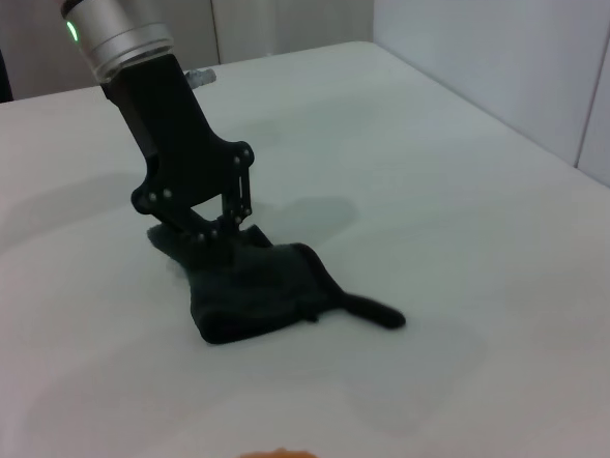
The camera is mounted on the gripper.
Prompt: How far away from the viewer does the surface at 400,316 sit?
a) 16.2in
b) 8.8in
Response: a

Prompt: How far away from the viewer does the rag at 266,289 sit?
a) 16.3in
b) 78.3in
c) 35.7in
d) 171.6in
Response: a

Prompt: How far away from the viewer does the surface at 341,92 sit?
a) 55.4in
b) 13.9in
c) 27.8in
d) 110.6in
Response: c

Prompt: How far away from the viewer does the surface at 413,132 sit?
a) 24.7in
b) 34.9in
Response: a

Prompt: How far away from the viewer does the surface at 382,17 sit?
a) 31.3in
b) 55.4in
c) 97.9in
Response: a

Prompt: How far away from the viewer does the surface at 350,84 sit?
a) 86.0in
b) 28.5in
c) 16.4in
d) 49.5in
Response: b

